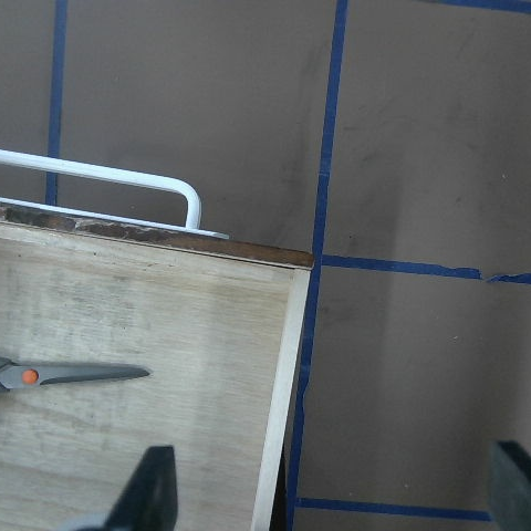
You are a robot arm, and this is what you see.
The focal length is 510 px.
- What's the straight-line gap from fingertip to the blade at pixel (16, 376) (m)?
- roughly 0.263 m
